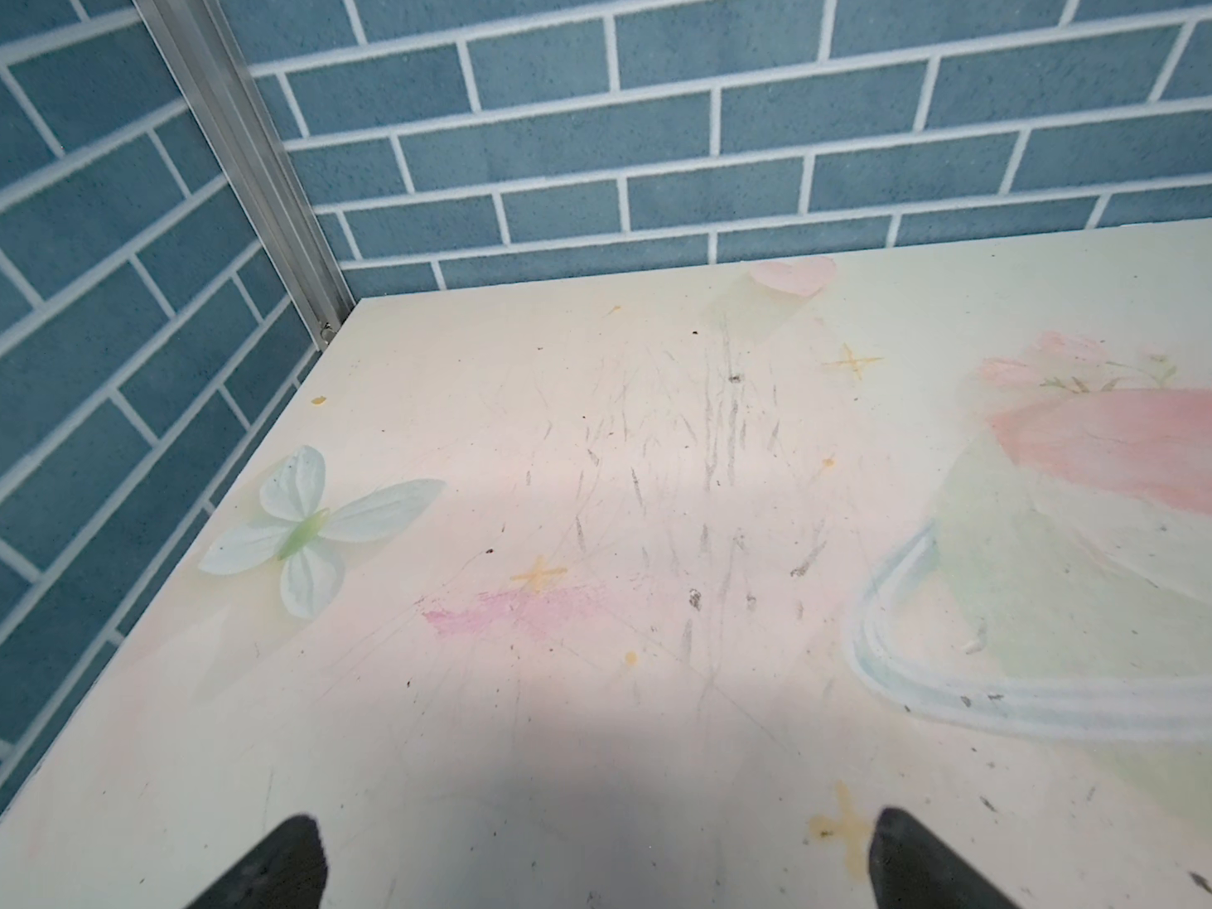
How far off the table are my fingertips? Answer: 84 mm.
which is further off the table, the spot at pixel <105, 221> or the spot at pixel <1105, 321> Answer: The spot at pixel <105, 221>.
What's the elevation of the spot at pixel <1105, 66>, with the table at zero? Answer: 71 mm.
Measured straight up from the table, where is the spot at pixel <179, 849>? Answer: 0 mm.
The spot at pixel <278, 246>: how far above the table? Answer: 42 mm.
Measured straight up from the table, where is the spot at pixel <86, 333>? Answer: 71 mm.
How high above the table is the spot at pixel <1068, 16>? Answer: 96 mm.
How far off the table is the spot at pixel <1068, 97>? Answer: 59 mm.
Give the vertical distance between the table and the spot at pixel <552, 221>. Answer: 23 mm.
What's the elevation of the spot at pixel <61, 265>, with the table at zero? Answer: 99 mm.
